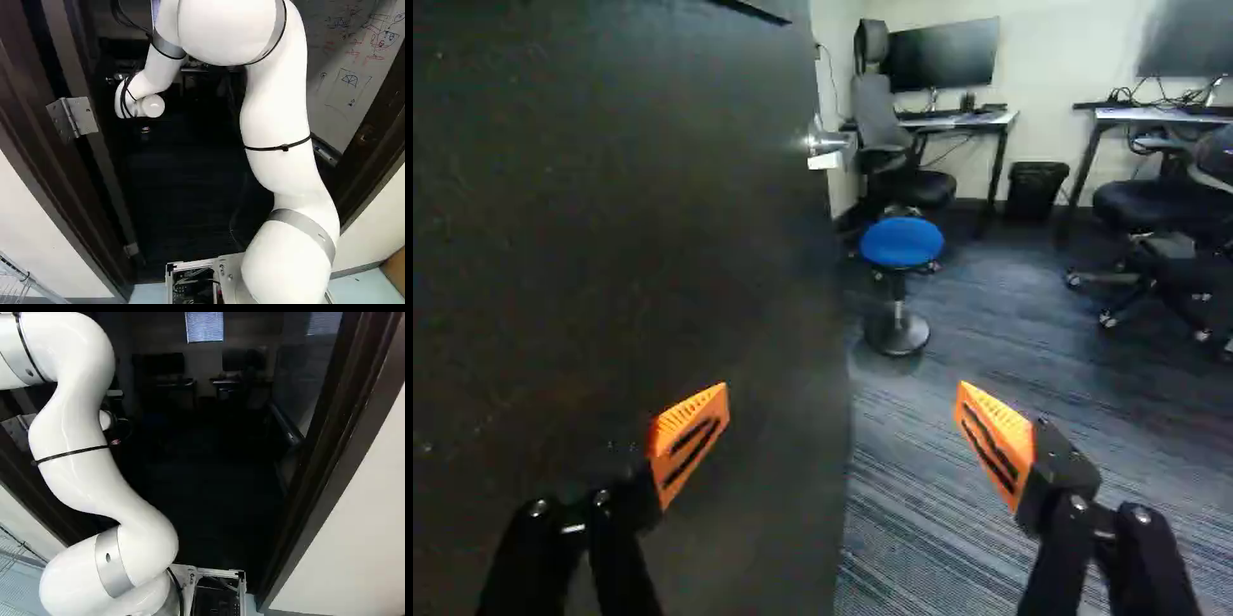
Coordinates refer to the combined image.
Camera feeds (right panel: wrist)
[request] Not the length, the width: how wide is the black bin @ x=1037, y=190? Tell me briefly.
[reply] Looks like 31.4 cm.
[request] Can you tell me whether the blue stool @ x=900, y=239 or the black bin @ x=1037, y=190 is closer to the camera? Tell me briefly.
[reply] That would be the blue stool.
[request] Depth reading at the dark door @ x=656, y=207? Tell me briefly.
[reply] Roughly 17.7 cm from the viewpoint.
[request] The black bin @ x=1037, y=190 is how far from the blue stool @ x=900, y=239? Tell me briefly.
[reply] That's roughly 166.3 cm.
